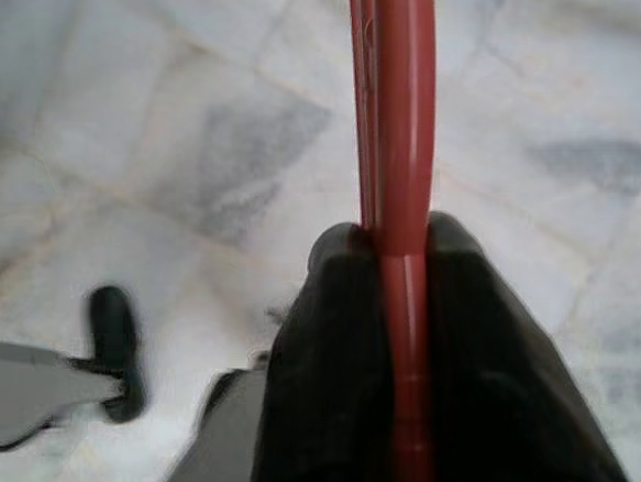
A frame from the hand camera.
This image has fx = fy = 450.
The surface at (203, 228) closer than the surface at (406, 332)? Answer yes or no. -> No.
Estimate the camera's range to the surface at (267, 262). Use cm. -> 61.4 centimetres.
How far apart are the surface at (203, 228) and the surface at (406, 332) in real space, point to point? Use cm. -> 57.4 centimetres.
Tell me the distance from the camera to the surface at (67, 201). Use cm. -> 61.2 centimetres.
